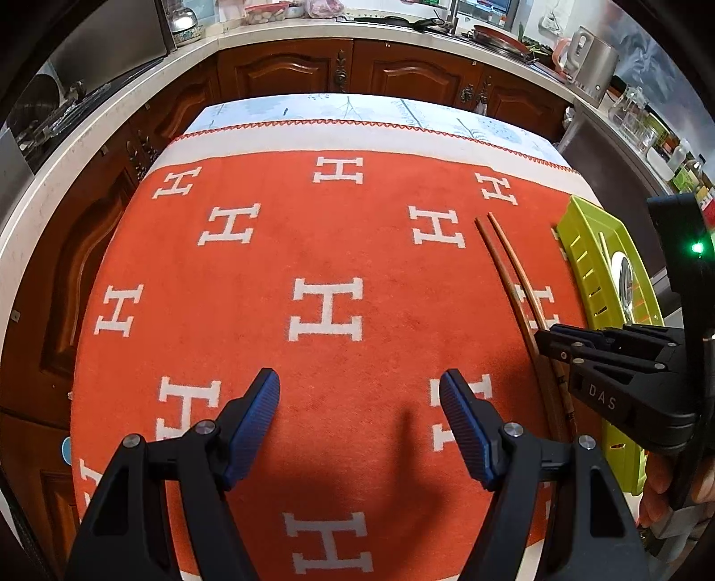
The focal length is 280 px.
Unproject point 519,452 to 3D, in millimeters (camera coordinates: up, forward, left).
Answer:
(-44, 62, -48)

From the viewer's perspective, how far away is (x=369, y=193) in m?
0.232

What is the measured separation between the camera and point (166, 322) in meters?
0.163

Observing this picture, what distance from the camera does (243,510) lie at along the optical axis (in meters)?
0.117

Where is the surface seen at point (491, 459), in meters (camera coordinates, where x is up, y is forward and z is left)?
(-0.046, 0.065, -0.040)

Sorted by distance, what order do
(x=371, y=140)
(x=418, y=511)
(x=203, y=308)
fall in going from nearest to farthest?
(x=418, y=511)
(x=203, y=308)
(x=371, y=140)

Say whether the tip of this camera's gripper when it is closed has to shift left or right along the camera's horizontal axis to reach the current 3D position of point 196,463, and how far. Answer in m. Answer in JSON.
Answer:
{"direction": "left", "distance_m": 0.045}

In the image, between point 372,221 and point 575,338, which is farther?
point 372,221

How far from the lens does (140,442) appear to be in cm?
6.1

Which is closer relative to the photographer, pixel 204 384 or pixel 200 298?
pixel 204 384

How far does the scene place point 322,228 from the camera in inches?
8.24

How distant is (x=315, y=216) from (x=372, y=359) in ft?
0.402

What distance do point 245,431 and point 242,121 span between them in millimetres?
386

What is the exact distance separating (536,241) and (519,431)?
232 millimetres

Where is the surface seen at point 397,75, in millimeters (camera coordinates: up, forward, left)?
(615, 546, -112)

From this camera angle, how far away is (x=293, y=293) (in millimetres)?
182

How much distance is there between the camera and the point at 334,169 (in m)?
0.246

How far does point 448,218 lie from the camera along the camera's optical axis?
22.9 centimetres

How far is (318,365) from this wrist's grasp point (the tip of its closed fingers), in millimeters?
39

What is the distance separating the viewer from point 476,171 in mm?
272

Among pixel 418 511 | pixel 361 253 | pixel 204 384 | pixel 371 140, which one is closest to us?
pixel 418 511

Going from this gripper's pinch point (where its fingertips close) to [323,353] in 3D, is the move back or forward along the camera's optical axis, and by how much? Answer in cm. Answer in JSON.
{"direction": "forward", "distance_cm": 3.5}

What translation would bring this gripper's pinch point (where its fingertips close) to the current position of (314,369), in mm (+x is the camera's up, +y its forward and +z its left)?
(-5, 30, 25)

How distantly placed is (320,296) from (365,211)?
0.089 meters

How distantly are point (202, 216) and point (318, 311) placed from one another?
0.463 ft

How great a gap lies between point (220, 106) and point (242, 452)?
49.4cm

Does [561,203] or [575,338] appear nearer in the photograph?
[575,338]
